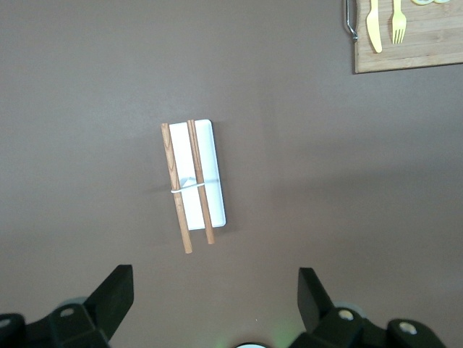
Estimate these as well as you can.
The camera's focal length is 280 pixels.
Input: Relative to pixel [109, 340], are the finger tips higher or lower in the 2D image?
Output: higher
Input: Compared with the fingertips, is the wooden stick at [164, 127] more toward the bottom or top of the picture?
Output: top
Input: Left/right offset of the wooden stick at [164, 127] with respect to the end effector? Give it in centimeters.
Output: 10.9 centimetres to the left
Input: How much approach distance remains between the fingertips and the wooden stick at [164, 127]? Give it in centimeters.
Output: ~32.9 centimetres
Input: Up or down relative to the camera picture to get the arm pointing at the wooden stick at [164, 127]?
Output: up
